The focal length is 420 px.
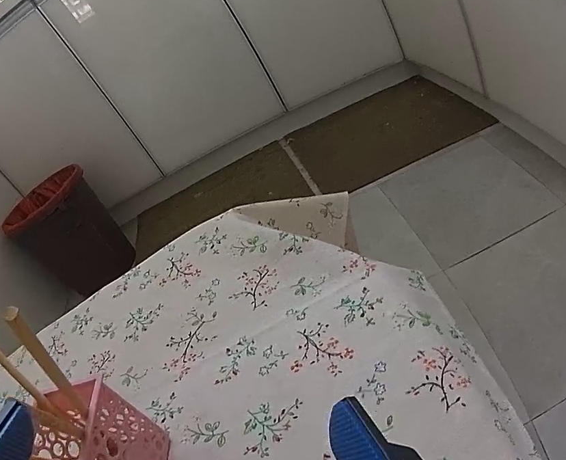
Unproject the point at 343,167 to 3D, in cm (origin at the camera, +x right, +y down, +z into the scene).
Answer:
(15.0, -15.3, 101.7)

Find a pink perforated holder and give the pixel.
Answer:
(104, 449)

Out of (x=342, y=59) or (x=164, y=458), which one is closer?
(x=164, y=458)

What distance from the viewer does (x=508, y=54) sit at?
2.209 ft

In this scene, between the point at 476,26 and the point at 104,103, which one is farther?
the point at 104,103

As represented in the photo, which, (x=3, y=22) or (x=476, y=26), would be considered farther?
(x=3, y=22)

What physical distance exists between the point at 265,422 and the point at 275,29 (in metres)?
0.998

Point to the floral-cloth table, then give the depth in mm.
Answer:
[280, 335], 368 mm

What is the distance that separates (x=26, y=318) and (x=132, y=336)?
25.47 inches

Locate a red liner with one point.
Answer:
(43, 199)

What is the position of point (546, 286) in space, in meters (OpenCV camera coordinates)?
(0.423, 0.066, 0.568)

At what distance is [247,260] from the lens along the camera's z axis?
18.05 inches

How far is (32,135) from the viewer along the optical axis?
1.010m

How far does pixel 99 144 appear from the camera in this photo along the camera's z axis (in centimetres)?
108.5

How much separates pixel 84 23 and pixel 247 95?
47.3cm

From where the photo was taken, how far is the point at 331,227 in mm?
559

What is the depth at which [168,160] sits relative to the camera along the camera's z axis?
1.176m

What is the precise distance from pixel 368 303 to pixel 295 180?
0.718 m

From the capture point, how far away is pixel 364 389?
296 millimetres

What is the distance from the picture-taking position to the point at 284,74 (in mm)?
1115
